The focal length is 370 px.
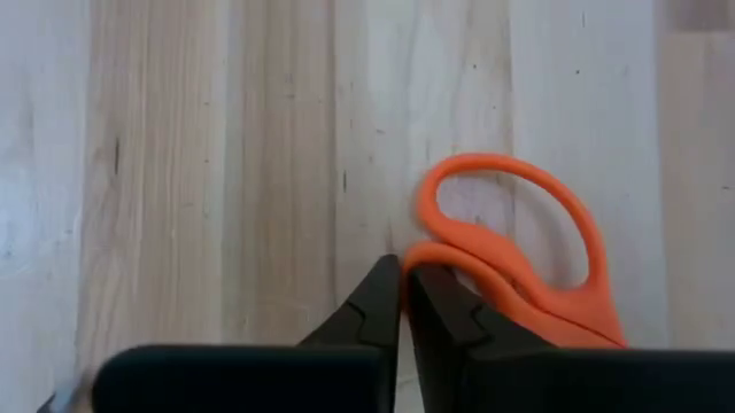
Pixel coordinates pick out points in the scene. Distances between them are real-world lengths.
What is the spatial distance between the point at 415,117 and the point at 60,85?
110mm

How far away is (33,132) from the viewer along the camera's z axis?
0.115 m

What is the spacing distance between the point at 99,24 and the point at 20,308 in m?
0.090

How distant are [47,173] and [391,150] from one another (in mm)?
107

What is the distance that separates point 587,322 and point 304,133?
9.5 cm

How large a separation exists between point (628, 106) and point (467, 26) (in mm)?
52

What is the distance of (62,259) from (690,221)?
0.185 metres

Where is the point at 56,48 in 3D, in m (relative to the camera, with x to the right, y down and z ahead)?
(-0.097, -0.050, 0.115)

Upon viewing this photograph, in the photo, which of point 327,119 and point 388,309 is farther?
point 327,119

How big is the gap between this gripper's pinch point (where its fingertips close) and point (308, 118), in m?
0.054

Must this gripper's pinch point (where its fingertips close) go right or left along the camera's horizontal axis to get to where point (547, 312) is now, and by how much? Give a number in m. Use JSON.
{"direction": "right", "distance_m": 0.037}

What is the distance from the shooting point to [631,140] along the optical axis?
105 millimetres

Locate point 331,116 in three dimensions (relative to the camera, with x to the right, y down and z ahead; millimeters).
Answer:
(-11, -27, 110)

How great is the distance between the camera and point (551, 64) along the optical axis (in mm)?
107

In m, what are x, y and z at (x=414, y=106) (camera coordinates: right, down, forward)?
(0.013, -0.030, 0.108)

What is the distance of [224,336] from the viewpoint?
0.358ft

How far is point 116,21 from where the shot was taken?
11.5 centimetres

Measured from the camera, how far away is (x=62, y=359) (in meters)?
0.111

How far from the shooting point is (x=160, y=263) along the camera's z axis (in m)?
0.112

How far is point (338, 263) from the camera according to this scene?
105 millimetres

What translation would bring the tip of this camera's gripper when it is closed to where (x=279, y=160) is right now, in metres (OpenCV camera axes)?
(-0.037, -0.033, 0.002)

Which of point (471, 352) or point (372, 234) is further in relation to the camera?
point (372, 234)

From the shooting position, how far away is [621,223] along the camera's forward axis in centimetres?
10.4

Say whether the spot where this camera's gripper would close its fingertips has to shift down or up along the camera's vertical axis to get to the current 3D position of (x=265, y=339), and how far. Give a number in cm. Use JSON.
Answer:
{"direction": "down", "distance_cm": 2.0}
